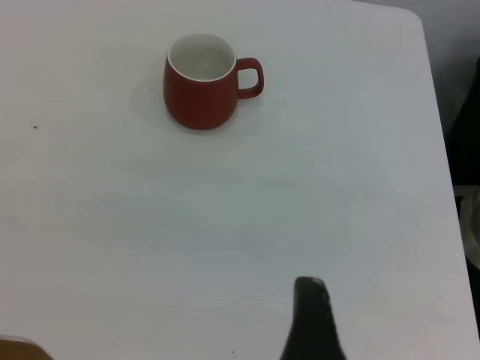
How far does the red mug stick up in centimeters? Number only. 7.9
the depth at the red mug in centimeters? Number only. 52.0
